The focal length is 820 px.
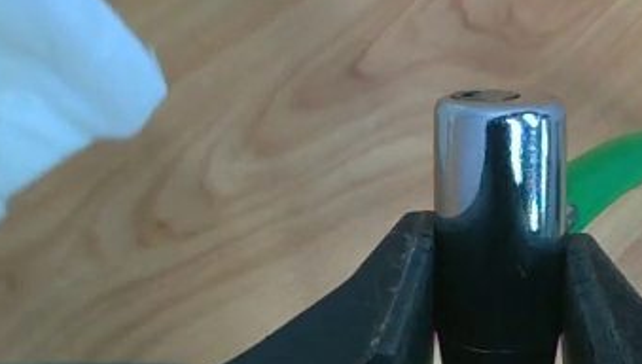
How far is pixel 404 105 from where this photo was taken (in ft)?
0.833

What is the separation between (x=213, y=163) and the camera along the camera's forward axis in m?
0.242

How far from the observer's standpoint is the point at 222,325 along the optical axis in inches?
9.50

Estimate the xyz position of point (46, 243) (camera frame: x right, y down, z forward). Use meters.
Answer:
(-0.069, 0.015, 0.233)

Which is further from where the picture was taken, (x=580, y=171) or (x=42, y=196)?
(x=42, y=196)

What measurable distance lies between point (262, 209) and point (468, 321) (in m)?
0.124

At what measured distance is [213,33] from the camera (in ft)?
0.796

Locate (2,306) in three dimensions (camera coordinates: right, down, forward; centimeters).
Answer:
(-7.8, 3.1, 23.1)

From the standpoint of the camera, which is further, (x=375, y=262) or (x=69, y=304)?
(x=69, y=304)

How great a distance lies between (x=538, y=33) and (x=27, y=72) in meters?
0.152

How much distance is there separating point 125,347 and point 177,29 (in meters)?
0.087

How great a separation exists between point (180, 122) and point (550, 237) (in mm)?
139

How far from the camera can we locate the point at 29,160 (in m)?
0.218

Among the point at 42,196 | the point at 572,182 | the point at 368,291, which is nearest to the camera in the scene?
the point at 368,291

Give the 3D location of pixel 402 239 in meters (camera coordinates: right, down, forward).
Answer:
(0.013, 0.009, 0.130)

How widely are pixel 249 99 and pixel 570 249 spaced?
5.47 inches

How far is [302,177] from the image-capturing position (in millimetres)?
247

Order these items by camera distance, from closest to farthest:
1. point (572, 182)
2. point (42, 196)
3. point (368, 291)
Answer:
1. point (368, 291)
2. point (572, 182)
3. point (42, 196)

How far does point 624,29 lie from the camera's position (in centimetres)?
27.2

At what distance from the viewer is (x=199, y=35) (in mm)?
242

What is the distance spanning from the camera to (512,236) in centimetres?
12.3

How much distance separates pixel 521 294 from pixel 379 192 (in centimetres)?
12.9
